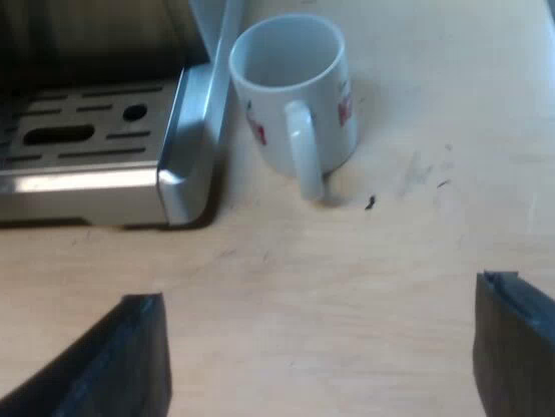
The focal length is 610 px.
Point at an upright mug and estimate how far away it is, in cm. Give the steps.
Pixel: (291, 76)
Edges: (281, 15), (308, 199)
Apparent size = √((308 − 281)² + (199 − 15)²) = 186 px
Real size ≈ 13.8 cm
Depth = focal length × real size ÷ apparent size = 610 × 13.8 ÷ 186 = 45.3 cm
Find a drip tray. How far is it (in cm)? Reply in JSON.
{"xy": [80, 181], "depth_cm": 42.8}
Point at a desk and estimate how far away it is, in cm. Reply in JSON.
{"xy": [431, 86], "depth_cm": 51.3}
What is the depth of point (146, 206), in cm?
43.5
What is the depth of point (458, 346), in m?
0.370
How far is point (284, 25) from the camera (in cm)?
44.8
